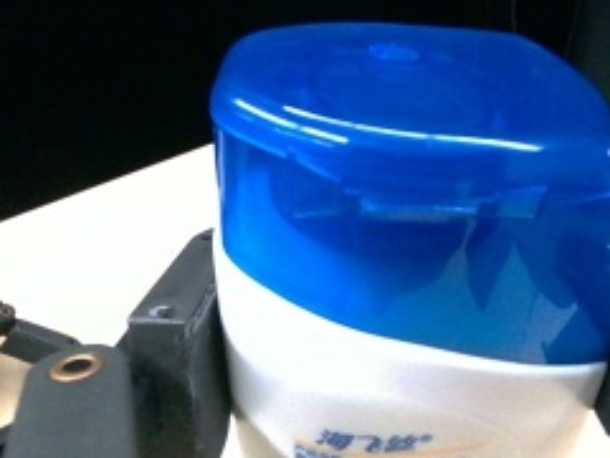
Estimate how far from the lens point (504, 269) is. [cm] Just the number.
6.2

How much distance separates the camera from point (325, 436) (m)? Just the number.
0.074

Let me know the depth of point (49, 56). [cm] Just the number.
83.8

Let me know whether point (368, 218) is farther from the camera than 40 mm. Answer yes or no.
Yes.

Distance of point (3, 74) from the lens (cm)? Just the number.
82.1

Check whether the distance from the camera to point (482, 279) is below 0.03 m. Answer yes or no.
No.

